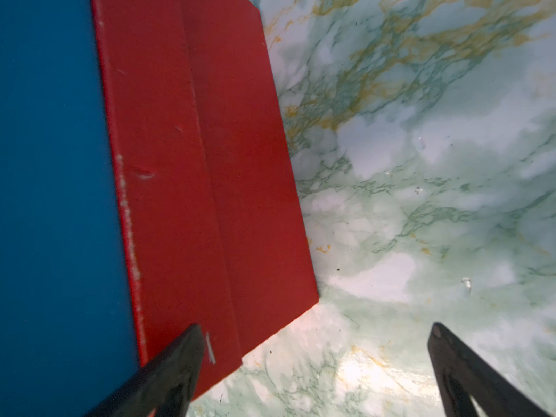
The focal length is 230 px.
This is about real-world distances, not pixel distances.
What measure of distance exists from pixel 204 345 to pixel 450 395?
9.3 cm

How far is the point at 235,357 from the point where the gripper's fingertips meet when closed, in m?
0.04

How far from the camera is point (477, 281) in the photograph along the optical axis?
110 mm

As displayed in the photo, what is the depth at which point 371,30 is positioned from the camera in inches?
5.47

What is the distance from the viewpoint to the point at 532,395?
97 millimetres

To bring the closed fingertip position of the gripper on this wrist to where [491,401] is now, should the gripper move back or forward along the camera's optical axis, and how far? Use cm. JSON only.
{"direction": "back", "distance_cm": 4.2}

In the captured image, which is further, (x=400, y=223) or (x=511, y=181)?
(x=400, y=223)

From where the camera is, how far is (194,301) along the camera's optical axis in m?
0.11

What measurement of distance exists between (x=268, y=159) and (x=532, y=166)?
143 mm

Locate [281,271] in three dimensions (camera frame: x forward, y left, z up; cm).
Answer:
(15.0, -0.4, -3.7)

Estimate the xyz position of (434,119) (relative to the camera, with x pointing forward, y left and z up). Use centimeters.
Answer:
(11.8, -8.7, 4.7)

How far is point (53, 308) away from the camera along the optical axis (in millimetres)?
83

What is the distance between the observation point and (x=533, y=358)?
0.10 m

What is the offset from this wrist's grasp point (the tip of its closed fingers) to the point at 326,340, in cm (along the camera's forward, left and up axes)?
(7.8, -2.3, -4.3)

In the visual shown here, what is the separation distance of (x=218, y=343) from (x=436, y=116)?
155 millimetres

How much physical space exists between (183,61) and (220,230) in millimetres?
84

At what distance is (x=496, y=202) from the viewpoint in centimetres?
10.3

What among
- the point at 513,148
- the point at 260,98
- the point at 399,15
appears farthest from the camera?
the point at 260,98

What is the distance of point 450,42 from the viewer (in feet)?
0.37

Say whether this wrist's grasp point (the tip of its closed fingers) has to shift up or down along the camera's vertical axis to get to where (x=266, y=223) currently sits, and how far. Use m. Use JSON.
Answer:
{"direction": "up", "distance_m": 0.040}

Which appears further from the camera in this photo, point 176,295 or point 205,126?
point 205,126

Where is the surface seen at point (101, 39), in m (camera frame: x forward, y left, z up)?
(0.103, 0.070, 0.064)

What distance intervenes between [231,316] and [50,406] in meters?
0.06

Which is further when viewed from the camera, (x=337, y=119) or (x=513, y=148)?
(x=337, y=119)

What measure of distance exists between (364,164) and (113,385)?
0.15m

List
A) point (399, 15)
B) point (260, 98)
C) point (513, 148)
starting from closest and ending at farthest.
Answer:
point (513, 148)
point (399, 15)
point (260, 98)

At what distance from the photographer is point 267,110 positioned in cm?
17.5
